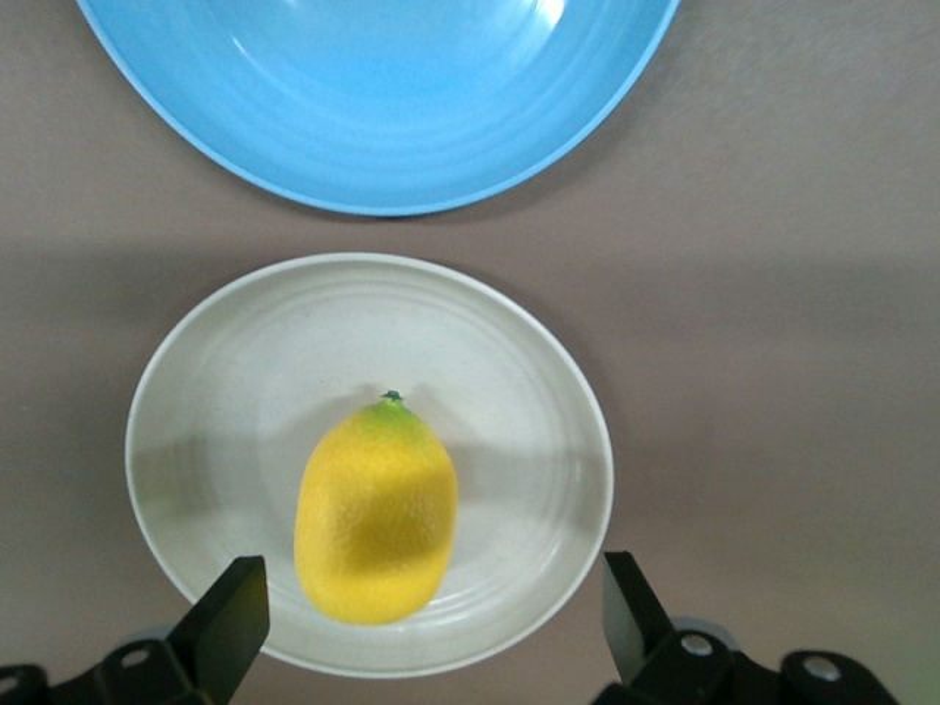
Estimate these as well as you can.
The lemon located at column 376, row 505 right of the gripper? No
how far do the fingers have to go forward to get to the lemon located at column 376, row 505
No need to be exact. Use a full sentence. For the fingertips to be even with the lemon located at column 376, row 505, the arm must advance 0.03 meters.
